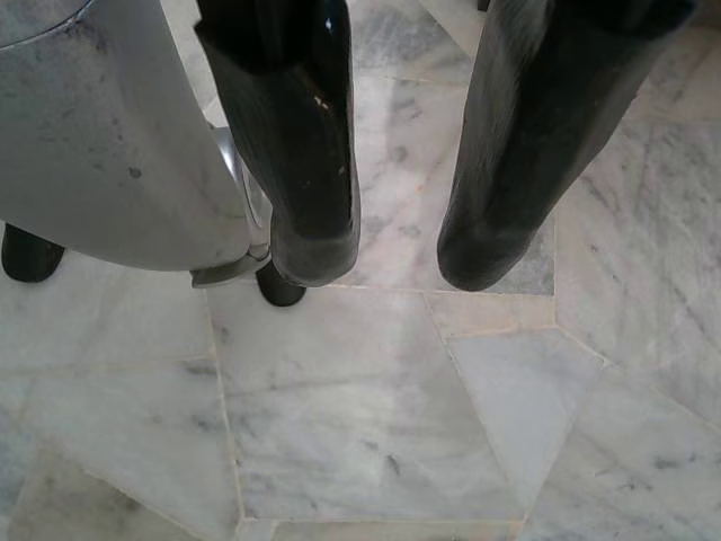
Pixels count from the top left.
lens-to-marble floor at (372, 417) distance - 61 centimeters.
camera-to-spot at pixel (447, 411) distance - 62 centimeters.
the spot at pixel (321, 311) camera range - 61 centimeters.
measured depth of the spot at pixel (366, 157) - 63 centimeters.
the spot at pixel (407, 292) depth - 62 centimeters.
